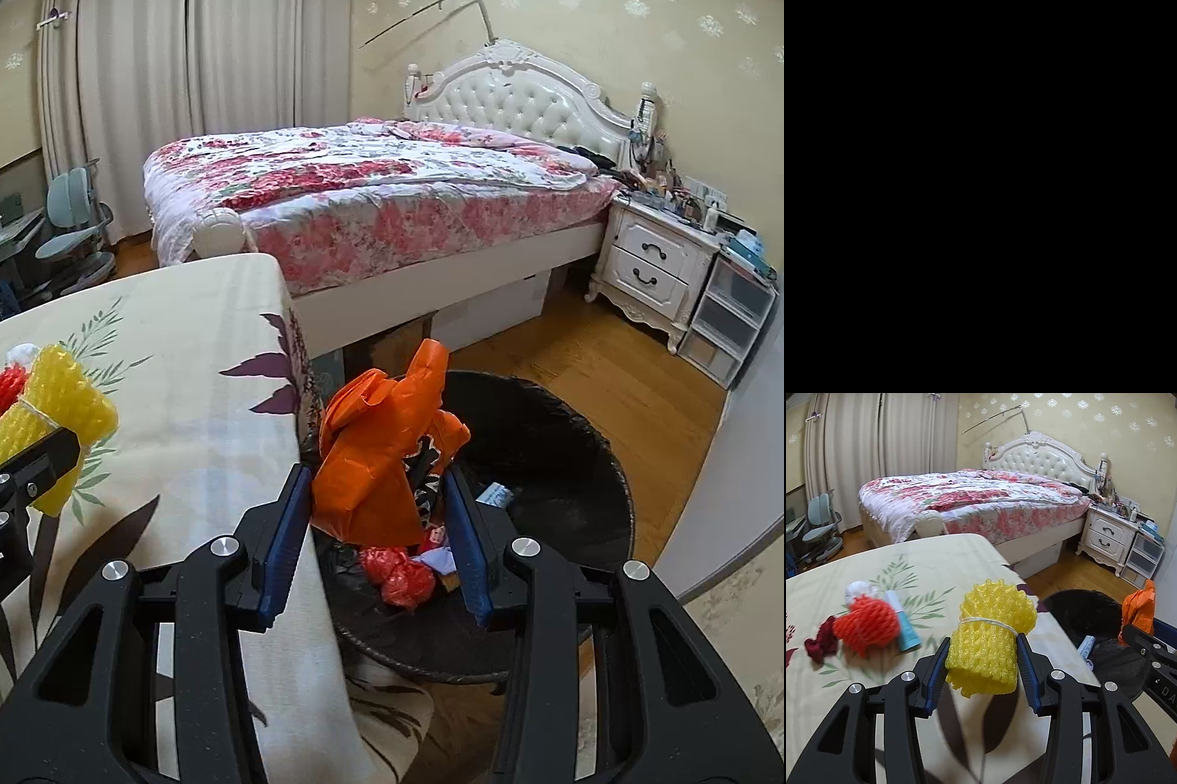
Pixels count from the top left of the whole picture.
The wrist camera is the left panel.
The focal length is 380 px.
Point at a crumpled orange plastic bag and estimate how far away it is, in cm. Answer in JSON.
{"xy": [376, 451], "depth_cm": 10.7}
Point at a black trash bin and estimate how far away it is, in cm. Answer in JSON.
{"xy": [578, 427], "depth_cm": 30.7}
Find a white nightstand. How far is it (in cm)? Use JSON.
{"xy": [660, 274], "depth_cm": 125.2}
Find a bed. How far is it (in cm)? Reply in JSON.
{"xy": [362, 188], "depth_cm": 74.4}
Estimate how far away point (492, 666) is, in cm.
17.0
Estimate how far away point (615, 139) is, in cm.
138.2
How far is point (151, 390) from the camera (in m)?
0.24
